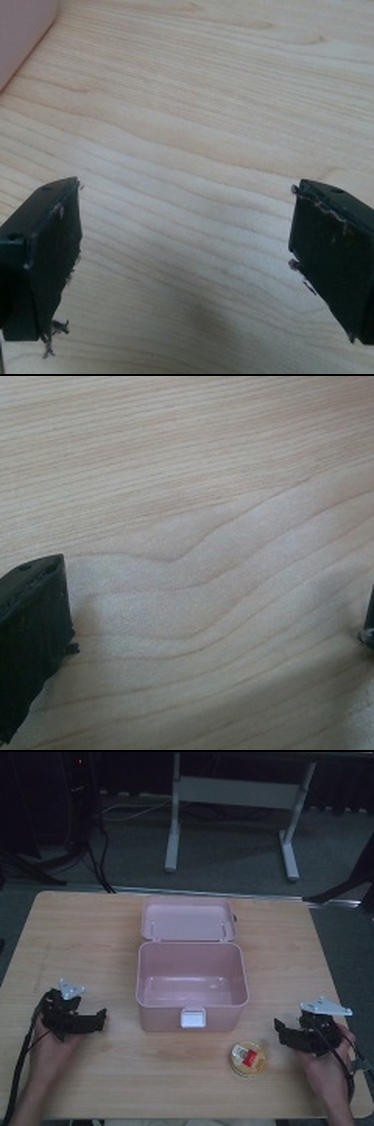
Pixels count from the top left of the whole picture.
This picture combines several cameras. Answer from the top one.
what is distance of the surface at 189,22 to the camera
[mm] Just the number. 216
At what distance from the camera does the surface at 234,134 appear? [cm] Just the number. 17.7
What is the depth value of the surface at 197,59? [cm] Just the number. 20.0
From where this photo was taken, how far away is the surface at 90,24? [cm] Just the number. 20.4
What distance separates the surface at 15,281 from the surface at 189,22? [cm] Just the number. 19.9
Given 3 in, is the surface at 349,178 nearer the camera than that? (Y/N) N
